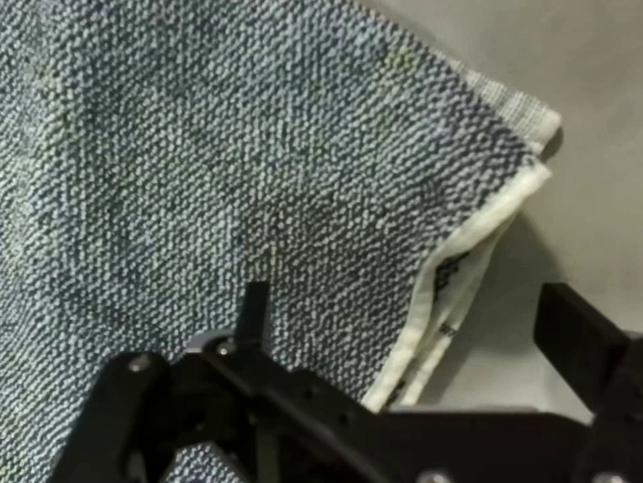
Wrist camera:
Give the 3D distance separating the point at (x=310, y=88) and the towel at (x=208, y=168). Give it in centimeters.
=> 4.7 centimeters
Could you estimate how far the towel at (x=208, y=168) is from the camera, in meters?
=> 0.179 meters
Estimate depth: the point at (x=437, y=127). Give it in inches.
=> 5.8 inches
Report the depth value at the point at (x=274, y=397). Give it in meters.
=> 0.090 meters
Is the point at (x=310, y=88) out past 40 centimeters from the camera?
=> No
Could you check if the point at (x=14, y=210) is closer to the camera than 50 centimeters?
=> Yes
